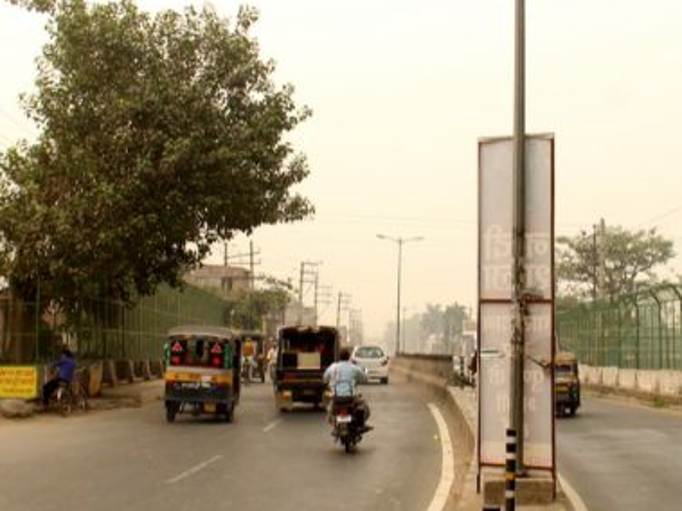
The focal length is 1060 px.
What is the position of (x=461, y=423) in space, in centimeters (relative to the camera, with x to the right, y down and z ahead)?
(277, 386, 2404)

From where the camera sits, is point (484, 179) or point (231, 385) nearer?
point (484, 179)

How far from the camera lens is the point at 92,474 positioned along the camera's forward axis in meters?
15.8

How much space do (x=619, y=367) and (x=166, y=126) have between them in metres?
26.6

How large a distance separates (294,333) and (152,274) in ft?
22.4

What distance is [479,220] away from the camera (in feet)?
44.7

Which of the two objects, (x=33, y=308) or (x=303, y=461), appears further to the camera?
(x=33, y=308)

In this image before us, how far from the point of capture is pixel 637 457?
1901 cm

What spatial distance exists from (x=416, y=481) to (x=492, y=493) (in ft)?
10.3

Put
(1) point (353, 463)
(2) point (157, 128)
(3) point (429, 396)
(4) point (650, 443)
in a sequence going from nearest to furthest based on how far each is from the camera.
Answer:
(1) point (353, 463)
(4) point (650, 443)
(2) point (157, 128)
(3) point (429, 396)

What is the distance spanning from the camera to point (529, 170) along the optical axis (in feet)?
44.5

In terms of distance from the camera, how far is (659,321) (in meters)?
42.0

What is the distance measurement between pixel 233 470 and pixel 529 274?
601cm

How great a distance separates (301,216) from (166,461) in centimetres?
1861

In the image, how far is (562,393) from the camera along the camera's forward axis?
30941mm

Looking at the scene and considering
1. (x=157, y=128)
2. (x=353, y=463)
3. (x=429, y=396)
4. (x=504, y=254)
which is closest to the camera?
(x=504, y=254)

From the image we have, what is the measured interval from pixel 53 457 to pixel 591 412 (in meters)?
19.7

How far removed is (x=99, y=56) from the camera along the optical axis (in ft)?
107

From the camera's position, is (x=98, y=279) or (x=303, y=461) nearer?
(x=303, y=461)

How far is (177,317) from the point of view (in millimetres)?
55083

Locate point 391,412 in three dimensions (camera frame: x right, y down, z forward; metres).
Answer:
(1.51, 4.70, 31.39)

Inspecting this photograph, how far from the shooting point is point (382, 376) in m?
54.6

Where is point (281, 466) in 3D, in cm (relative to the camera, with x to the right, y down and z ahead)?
(-96, 344, 1717)
